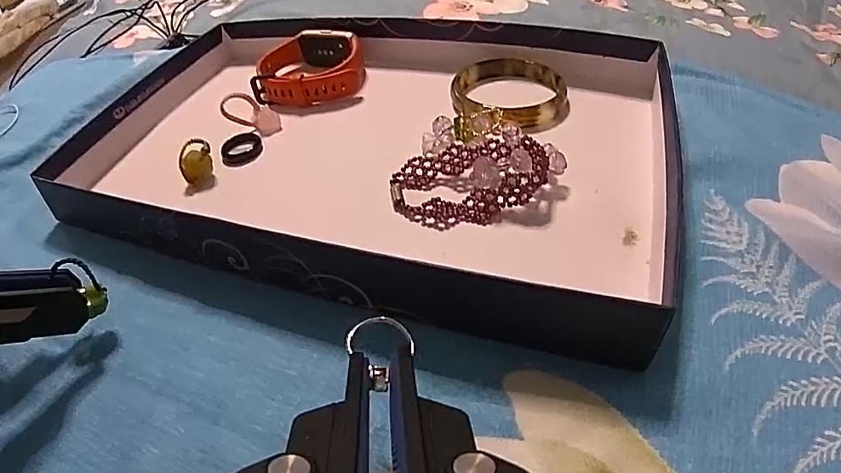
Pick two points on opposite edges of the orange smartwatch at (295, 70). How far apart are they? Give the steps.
Real size ≈ 6.6 cm
Opposite edges: (251, 80), (363, 57)
Size in the image = √((363 − 251)² + (80 − 57)²) = 114 px
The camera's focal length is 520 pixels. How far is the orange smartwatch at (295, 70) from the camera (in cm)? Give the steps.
Depth = focal length × real size / size in the image = 520 × 6.6 / 114 = 30.1 cm
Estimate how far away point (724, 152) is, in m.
0.208
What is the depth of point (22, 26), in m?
1.731
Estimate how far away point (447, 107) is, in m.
0.268
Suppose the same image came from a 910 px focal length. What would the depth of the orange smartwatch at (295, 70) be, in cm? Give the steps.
Depth = focal length × real size / size in the image = 910 × 6.6 / 114 = 52.7 cm
